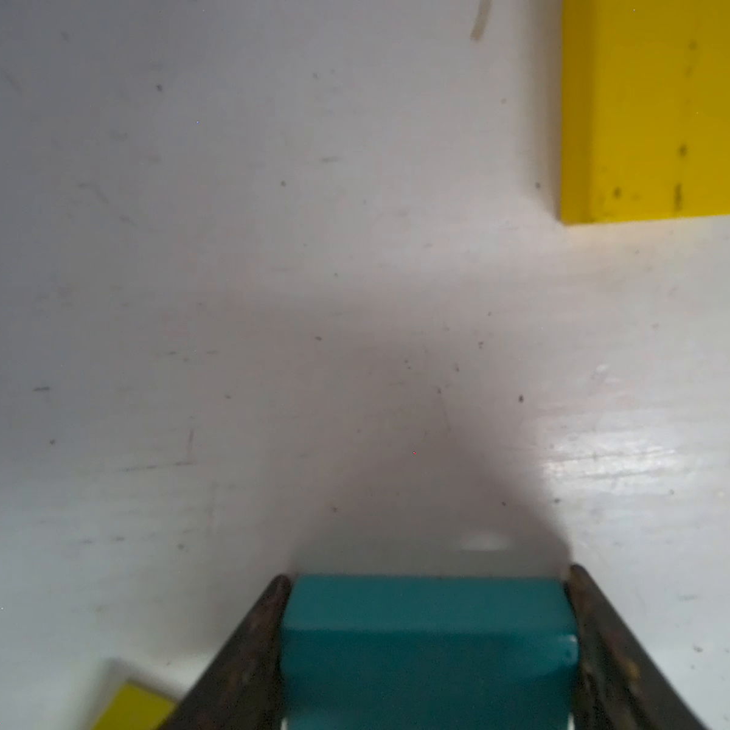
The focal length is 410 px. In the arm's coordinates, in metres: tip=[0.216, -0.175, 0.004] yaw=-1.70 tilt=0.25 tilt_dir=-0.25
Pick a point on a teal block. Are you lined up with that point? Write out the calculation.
Teal block: pixel (403, 652)
Spot straight below the gripper: (418, 589)
Offset right in the picture ≈ -0.003 m
Offset up in the picture ≈ 0.003 m
Picture right, in the arm's axes = (cos(yaw), sin(yaw)) = (cos(-1.70), sin(-1.70)) = (-0.129, -0.992)
Picture up, in the arm's axes = (-sin(yaw), cos(yaw)) = (0.992, -0.129)
Move = offset right · picture right + offset up · picture up = -0.003 · (-0.129, -0.992) + 0.003 · (0.992, -0.129) = (0.003, 0.003) m
Goal = tip + move = (0.216, -0.175) + (0.003, 0.003) = (0.219, -0.172) m
Distance to move = √(0.003² + 0.003²) = 0.004 m
Lined up (within 0.02 m)? 0.004 < 0.02, so yes
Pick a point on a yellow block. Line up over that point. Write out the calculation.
Yellow block: pixel (670, 67)
Spot straight below the gripper: (418, 589)
Offset right in the picture ≈ 0.034 m
Offset up in the picture ≈ 0.094 m
Picture right, in the arm's axes = (cos(yaw), sin(yaw)) = (cos(-1.70), sin(-1.70)) = (-0.129, -0.992)
Picture up, in the arm's axes = (-sin(yaw), cos(yaw)) = (0.992, -0.129)
Move = offset right · picture right + offset up · picture up = 0.034 · (-0.129, -0.992) + 0.094 · (0.992, -0.129) = (0.089, -0.046) m
Goal = tip + move = (0.216, -0.175) + (0.089, -0.046) = (0.305, -0.221) m
Distance to move = √(0.089² + (-0.046)²) = 0.100 m
Lined up before moving (within 0.02 m)? 0.100 ≥ 0.02, so no
